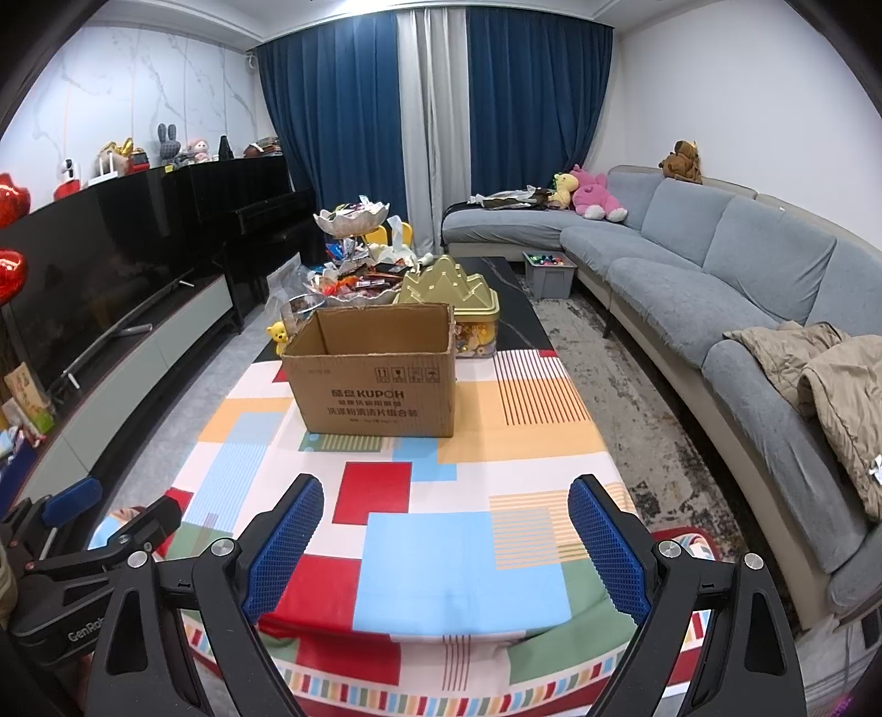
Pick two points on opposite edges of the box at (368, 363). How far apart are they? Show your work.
Physical size ≈ 20.5 cm
Edges: (368, 306), (368, 435)
Apparent size = 435 − 306 = 129 px
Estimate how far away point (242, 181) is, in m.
1.775
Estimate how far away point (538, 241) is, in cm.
193.3
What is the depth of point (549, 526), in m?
0.366
